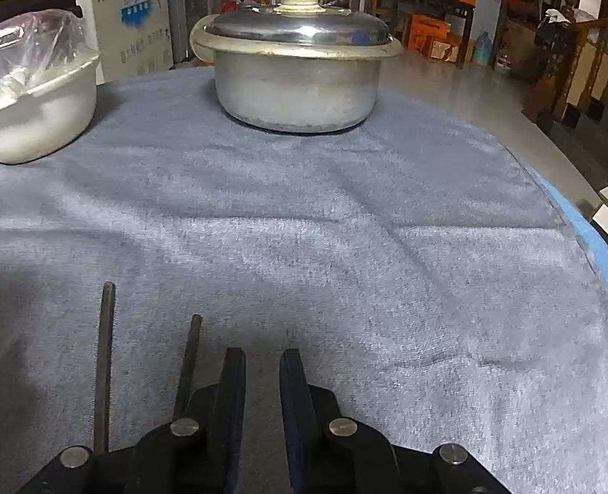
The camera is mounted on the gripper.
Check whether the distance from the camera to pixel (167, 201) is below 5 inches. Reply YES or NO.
NO.
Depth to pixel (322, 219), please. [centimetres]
It's about 24.9 centimetres away.
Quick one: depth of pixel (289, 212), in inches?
Depth: 9.9 inches.
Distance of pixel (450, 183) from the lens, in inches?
12.1 inches from the camera.
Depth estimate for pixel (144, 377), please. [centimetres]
Depth: 15.5 centimetres.
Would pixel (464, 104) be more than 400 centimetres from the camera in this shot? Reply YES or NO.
NO.
